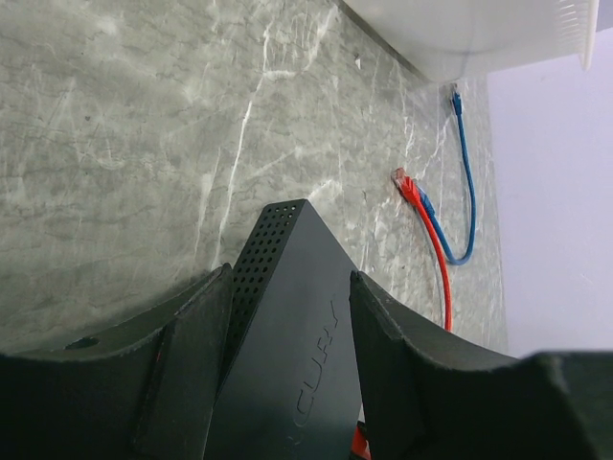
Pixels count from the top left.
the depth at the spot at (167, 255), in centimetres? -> That's 14.2cm.
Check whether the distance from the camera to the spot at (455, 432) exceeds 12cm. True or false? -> False.
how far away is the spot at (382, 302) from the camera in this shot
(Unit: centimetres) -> Around 10.6cm.
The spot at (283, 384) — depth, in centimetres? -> About 14.9cm.
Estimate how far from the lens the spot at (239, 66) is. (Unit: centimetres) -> It's 18.3cm away.
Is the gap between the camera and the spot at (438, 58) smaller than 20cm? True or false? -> False.
